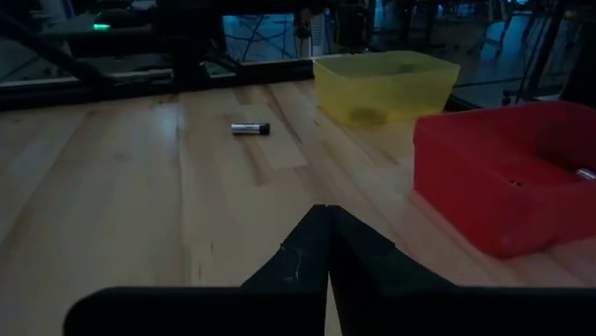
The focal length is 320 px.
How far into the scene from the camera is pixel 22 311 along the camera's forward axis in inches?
7.84

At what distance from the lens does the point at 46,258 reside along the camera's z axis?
0.236m

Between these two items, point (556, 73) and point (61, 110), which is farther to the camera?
point (556, 73)

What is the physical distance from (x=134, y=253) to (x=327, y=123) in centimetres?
29.1

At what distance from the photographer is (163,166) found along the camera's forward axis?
35.0cm

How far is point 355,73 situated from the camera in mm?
524

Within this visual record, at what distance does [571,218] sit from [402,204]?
0.387ft

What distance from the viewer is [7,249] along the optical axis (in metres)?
0.244

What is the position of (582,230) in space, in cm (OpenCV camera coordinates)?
(21.3, 4.7, 24.2)

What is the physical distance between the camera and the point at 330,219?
0.305 ft

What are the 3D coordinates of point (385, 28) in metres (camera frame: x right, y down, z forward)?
(1.164, -1.853, 4.278)

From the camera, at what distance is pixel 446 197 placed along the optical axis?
264 millimetres

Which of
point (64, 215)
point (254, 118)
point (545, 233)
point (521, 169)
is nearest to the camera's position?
point (545, 233)

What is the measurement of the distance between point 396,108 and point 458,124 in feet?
0.432

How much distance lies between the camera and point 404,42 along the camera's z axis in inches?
156.47

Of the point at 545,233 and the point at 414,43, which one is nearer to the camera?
the point at 545,233

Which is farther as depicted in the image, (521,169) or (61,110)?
(61,110)

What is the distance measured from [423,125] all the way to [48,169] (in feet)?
1.279

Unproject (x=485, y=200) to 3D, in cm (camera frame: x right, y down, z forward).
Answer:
(13.3, 2.3, 23.0)

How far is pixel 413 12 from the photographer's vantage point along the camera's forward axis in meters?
3.973

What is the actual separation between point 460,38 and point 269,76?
165.58 inches

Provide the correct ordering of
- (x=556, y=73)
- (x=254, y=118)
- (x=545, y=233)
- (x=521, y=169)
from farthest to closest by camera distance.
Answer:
(x=556, y=73)
(x=254, y=118)
(x=521, y=169)
(x=545, y=233)
